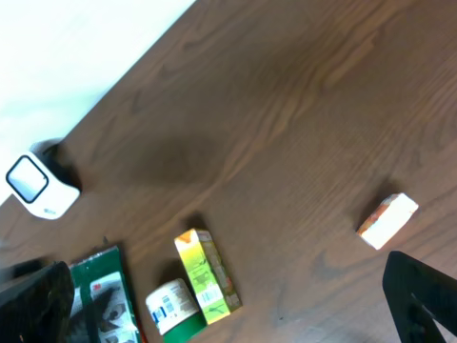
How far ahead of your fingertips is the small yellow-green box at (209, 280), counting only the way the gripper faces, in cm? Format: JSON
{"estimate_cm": 26.5}

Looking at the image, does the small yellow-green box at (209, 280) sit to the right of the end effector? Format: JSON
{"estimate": false}

